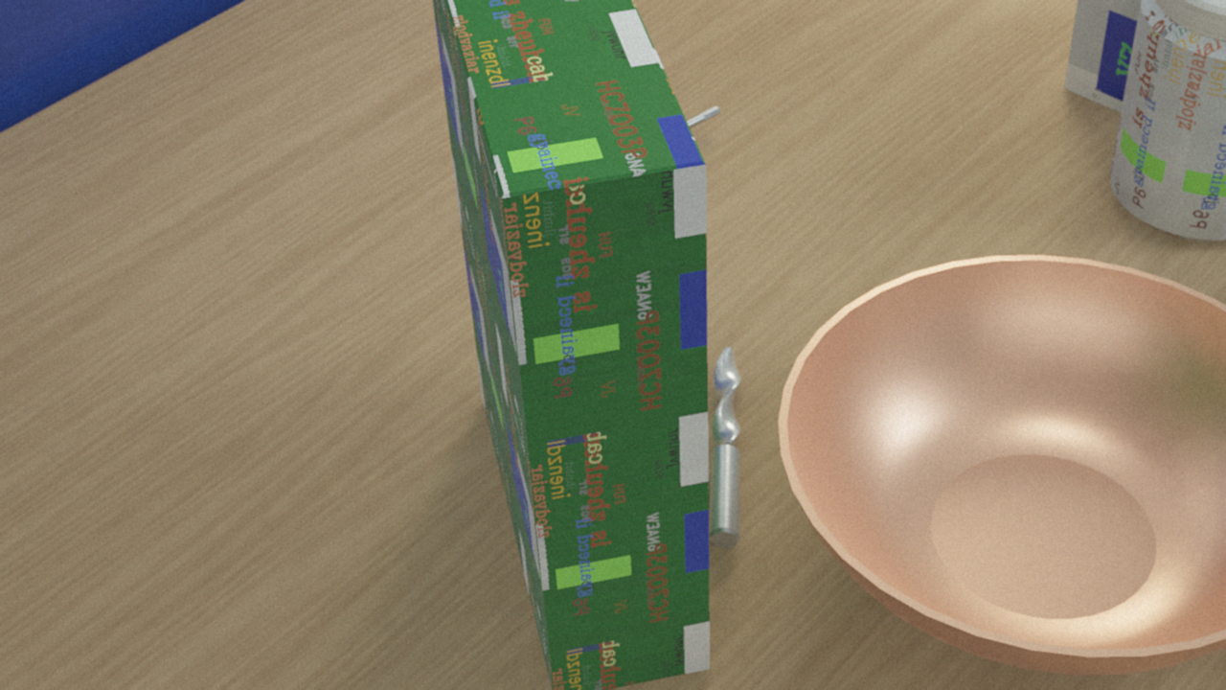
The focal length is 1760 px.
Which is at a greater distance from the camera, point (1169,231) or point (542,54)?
point (1169,231)
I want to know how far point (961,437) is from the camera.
68.2 centimeters
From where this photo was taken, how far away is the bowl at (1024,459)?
67.5 centimeters
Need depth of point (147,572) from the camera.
65.6 centimeters
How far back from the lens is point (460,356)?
73.8 centimeters
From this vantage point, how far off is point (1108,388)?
68.2 centimeters
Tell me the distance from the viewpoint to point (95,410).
72.3 centimeters
